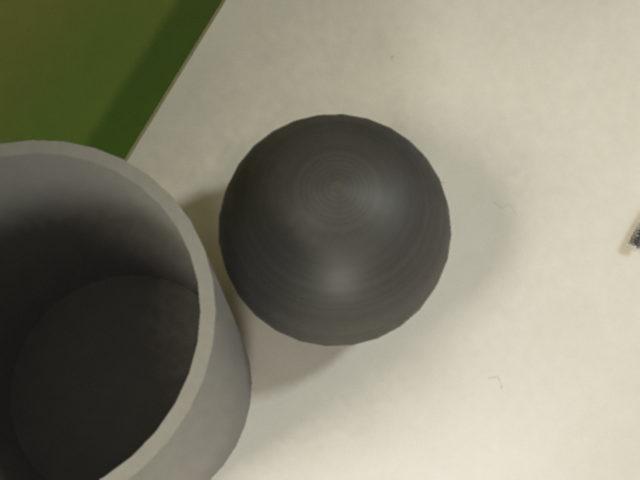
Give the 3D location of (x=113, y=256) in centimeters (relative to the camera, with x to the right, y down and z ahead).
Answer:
(-6.1, 0.5, 24.5)

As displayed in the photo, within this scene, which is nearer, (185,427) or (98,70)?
(185,427)

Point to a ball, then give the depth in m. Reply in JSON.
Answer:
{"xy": [334, 230], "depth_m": 0.206}

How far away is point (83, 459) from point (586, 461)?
0.500ft

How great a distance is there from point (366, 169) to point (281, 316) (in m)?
0.045

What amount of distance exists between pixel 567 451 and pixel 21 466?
0.162 metres

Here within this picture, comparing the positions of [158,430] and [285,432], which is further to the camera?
[285,432]

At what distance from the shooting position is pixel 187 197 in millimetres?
277

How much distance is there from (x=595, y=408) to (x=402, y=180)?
10.3 centimetres

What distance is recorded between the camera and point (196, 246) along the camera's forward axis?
0.167 m

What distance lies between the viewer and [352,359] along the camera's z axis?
0.857 ft

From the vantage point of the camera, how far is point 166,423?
15.6 centimetres

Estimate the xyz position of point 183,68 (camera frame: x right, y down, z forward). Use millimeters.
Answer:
(-48, -61, 293)

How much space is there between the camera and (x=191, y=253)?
166 millimetres

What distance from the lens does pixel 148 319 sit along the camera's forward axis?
260 mm

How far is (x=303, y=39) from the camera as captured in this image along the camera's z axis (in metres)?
0.296

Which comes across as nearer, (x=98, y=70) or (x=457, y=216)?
(x=457, y=216)

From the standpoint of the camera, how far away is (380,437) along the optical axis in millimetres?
254
